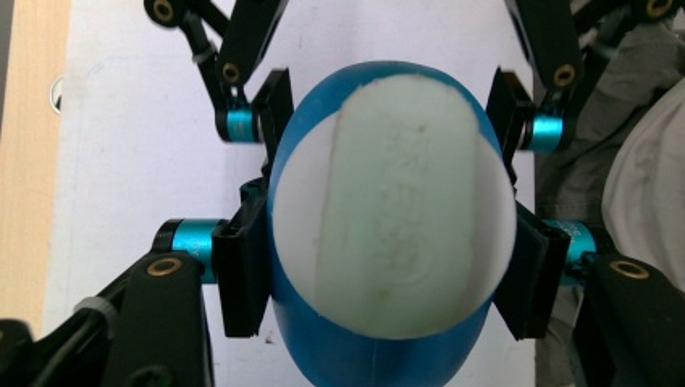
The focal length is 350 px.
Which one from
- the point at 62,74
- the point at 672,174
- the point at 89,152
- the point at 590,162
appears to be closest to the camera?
the point at 672,174

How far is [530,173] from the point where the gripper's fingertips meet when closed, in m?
0.293

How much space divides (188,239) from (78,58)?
43.2 centimetres

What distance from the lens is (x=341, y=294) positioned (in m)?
0.064

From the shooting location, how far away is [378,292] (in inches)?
2.49

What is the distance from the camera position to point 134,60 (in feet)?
1.255

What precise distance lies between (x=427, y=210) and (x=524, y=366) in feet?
1.165

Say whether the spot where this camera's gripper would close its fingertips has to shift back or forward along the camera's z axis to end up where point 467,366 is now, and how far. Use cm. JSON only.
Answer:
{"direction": "forward", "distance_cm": 22.4}

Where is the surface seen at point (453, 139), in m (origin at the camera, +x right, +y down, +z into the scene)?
(0.019, -0.010, 0.062)

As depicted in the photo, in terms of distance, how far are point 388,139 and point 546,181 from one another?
0.372 metres

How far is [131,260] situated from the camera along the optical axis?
36.7 centimetres

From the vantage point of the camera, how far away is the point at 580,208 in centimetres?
38.5

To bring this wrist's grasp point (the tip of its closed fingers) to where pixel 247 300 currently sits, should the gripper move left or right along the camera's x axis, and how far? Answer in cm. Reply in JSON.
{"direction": "left", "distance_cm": 3.1}

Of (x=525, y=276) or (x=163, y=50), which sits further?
(x=163, y=50)

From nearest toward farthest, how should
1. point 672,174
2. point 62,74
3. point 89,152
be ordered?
point 672,174, point 89,152, point 62,74

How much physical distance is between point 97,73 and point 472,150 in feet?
1.489

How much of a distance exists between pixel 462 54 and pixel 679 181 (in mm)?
222

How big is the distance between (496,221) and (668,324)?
0.098ft

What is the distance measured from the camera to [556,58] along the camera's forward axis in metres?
0.098

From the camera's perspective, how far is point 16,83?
0.412 m

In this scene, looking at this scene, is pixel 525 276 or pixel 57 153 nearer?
pixel 525 276

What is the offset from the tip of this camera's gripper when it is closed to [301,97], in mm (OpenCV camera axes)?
(-53, -108, 252)

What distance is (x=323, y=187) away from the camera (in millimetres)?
64

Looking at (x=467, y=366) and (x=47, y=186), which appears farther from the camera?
(x=47, y=186)

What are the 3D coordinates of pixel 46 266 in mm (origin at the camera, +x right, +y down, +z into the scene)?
(-333, 82, 390)

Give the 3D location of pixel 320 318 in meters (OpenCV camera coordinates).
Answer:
(-0.005, 0.028, 0.080)

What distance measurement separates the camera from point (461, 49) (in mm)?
359
